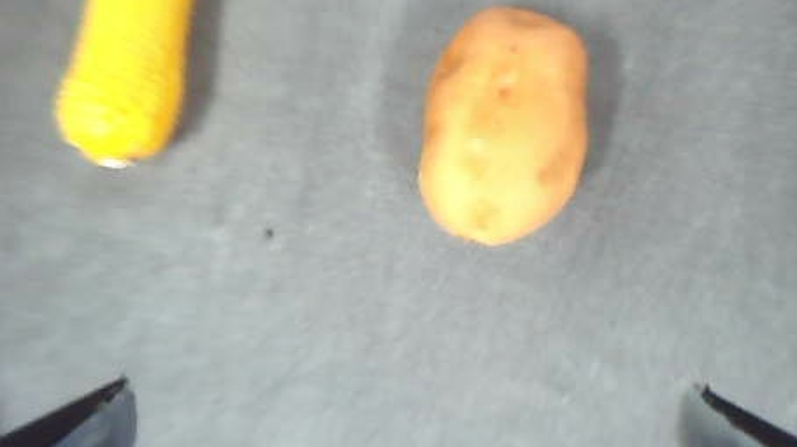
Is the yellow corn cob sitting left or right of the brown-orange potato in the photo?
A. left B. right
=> A. left
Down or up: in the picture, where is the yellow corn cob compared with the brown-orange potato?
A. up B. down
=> A. up
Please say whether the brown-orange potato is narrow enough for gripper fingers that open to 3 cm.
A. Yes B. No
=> B. No
